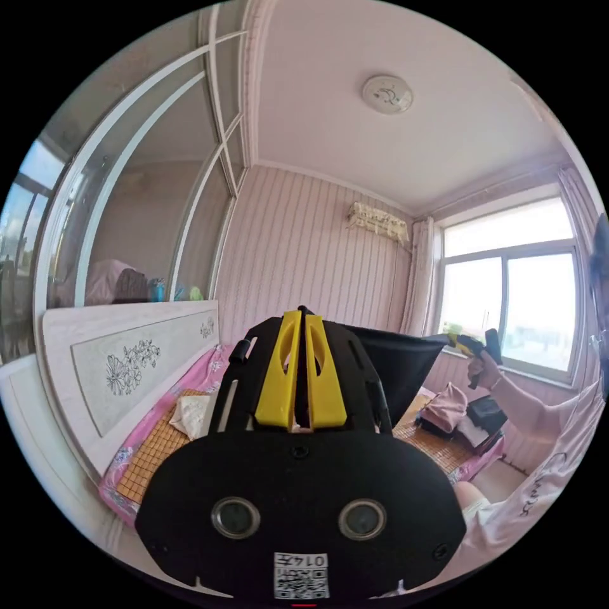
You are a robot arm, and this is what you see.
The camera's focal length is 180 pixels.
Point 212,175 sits 164 centimeters from the camera.
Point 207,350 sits 210 centimeters from the camera.
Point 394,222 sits 301 centimeters from the camera.
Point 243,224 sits 261 centimeters from the camera.
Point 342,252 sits 301 centimeters from the camera.
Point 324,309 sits 299 centimeters from the camera.
